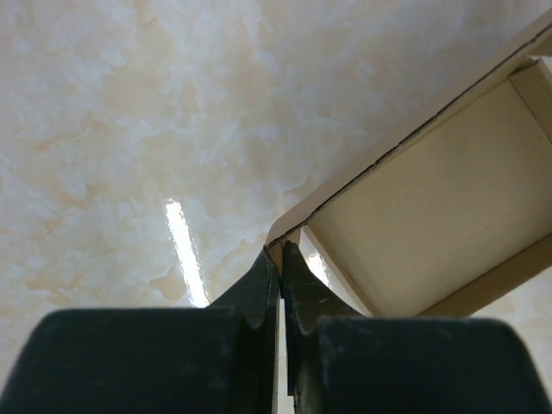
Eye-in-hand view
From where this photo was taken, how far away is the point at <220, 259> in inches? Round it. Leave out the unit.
12
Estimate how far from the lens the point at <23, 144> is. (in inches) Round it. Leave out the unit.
12
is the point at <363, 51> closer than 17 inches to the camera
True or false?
true
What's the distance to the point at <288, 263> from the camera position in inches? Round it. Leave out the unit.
5
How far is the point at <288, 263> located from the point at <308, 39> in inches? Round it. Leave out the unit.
9
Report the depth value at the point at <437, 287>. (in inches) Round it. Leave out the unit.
11
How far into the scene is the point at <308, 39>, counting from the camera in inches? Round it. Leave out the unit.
11
